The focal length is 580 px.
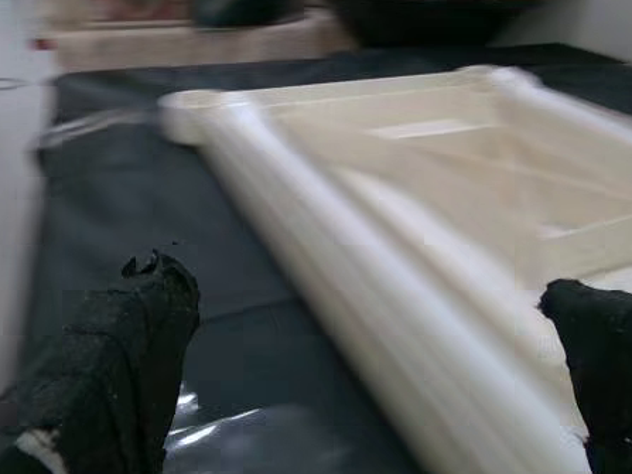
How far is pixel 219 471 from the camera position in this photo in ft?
0.707

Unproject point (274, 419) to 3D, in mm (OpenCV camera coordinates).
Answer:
(-16, 74, 237)

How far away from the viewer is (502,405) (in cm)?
20.9

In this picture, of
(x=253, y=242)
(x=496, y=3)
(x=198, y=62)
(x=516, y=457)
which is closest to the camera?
(x=516, y=457)

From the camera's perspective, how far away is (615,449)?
8.2cm

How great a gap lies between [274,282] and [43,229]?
0.532ft

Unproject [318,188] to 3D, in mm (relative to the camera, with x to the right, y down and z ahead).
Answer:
(2, -29, 350)

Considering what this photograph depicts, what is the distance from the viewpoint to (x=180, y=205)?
0.399 m

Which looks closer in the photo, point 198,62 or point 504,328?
point 504,328

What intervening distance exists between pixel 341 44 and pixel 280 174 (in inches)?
26.49

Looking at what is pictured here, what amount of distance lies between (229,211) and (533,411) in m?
0.243

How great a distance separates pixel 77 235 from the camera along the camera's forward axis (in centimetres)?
36.3

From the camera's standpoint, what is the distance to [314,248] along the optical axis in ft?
1.006

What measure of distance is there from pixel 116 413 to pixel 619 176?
1.493ft

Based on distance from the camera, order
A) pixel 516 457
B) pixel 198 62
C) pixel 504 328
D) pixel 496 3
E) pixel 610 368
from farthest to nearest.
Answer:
pixel 198 62 > pixel 496 3 > pixel 504 328 > pixel 516 457 > pixel 610 368

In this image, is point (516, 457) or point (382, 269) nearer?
point (516, 457)

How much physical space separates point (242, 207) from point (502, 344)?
0.212 metres

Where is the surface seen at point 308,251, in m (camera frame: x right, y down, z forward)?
(-0.003, 0.007, 0.306)

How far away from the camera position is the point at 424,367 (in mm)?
231

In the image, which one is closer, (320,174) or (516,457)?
(516,457)

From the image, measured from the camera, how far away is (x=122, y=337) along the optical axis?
0.247 ft

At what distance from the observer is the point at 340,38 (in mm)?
973

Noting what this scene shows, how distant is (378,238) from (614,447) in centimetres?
22.6
